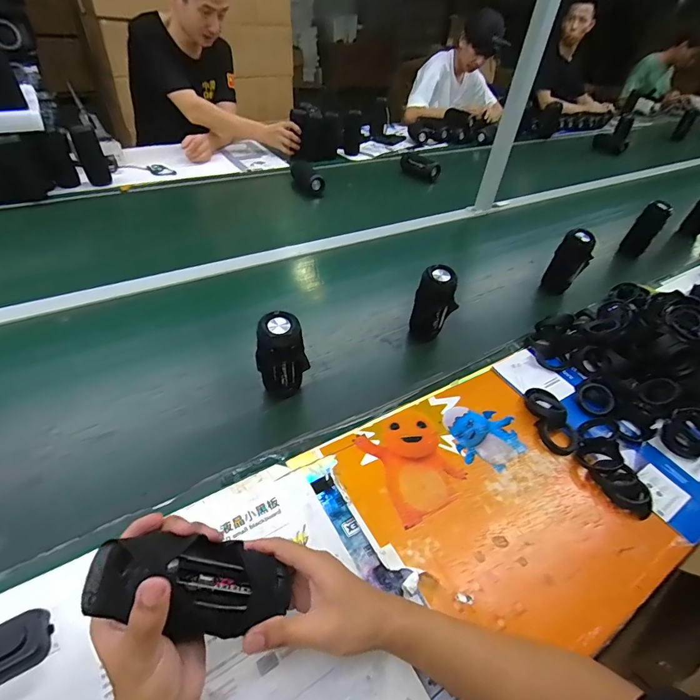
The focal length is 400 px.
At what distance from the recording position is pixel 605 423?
2.123 ft

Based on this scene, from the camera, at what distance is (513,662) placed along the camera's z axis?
367 mm

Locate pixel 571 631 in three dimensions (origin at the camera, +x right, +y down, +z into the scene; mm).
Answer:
(253, 321, 452)

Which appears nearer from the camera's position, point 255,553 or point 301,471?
point 255,553

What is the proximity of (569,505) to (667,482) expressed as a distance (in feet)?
0.590

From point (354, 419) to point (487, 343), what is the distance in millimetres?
598

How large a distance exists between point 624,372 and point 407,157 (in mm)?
1143

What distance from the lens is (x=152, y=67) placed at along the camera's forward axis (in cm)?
150.8

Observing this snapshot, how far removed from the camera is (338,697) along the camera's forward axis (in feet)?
1.290

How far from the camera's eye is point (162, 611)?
28.4cm

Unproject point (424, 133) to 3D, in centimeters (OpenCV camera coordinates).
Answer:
(33.7, -98.4, 180.2)

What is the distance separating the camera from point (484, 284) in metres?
1.027

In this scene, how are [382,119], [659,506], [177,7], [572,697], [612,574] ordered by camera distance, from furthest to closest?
[382,119], [177,7], [659,506], [612,574], [572,697]

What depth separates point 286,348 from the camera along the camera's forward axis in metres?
0.589

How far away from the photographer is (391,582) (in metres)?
0.471

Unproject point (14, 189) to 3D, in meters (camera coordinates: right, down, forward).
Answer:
(-0.913, -0.437, 1.080)

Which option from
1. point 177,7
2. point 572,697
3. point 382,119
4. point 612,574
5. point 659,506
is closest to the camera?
point 572,697

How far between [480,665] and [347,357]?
484mm

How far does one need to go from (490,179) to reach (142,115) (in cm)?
144.0

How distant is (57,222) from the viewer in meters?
1.414

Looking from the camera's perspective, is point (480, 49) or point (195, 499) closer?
point (195, 499)

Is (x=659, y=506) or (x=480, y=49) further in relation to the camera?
(x=480, y=49)

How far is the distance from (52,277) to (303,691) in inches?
64.83
